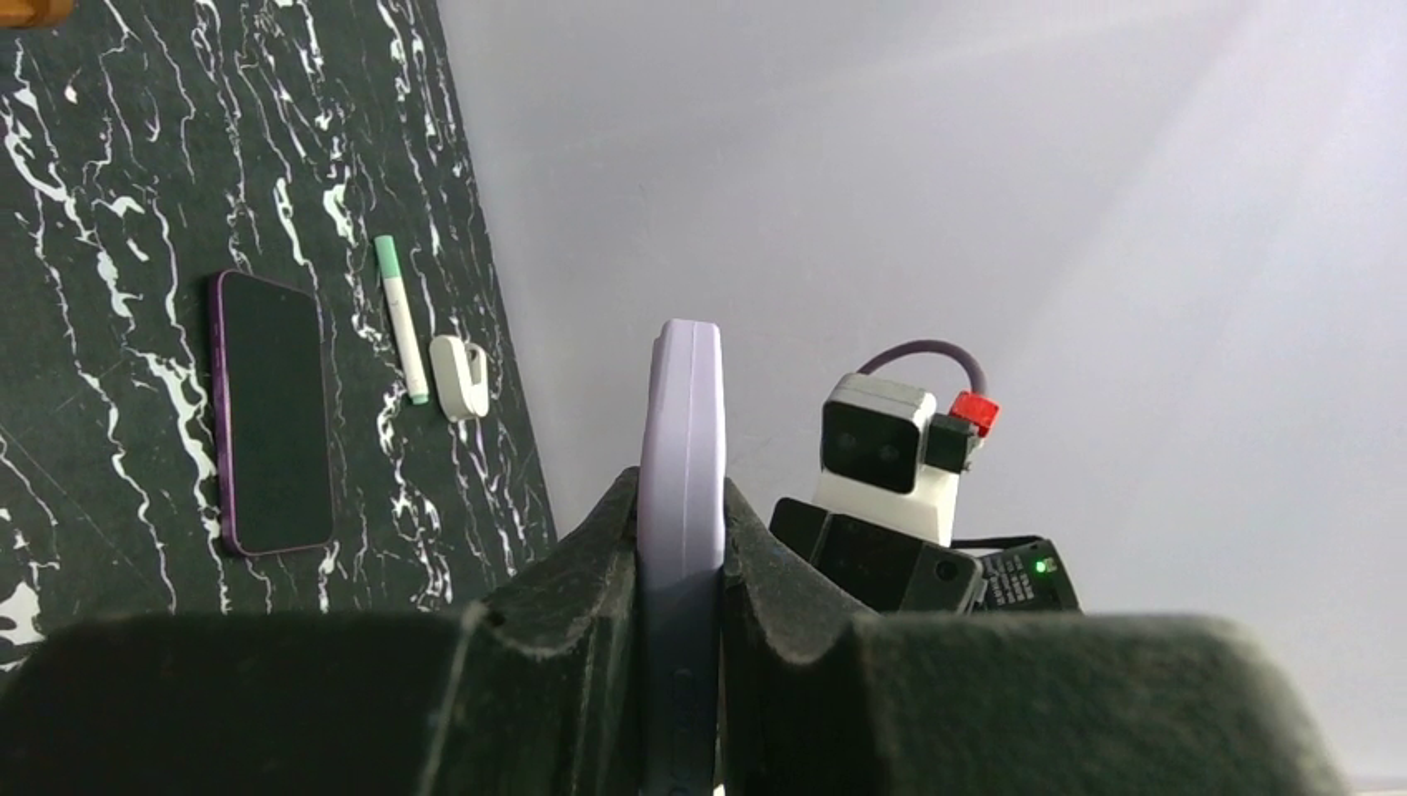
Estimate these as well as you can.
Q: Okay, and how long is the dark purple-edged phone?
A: Around 145 millimeters
